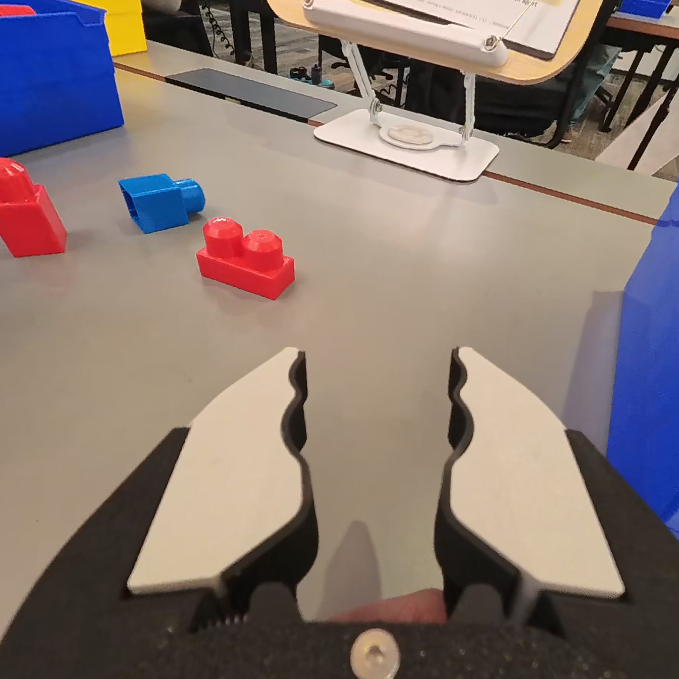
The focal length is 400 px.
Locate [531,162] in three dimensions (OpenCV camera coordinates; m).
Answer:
(0.268, -0.241, 0.554)

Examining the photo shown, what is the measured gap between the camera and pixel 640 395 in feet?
0.625

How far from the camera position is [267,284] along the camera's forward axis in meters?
0.296

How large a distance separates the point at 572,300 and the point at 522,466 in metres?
0.302

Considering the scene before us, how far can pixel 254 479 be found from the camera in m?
0.078

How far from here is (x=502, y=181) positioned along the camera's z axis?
1.642ft

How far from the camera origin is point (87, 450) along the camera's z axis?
209 millimetres

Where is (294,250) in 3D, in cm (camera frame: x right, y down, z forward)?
(-3.5, -7.3, 35.6)

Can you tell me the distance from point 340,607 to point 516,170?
1.806 ft

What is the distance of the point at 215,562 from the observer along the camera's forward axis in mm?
63

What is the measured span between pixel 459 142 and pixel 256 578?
62.0cm

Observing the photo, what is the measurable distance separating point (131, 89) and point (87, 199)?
33.5 centimetres

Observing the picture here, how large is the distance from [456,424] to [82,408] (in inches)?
8.32

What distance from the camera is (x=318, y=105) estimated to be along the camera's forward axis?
66.3 cm

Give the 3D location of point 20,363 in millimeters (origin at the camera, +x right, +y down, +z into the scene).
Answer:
(-181, 16, 250)

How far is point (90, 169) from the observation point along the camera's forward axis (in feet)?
1.452

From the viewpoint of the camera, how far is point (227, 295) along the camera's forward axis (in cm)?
30.7
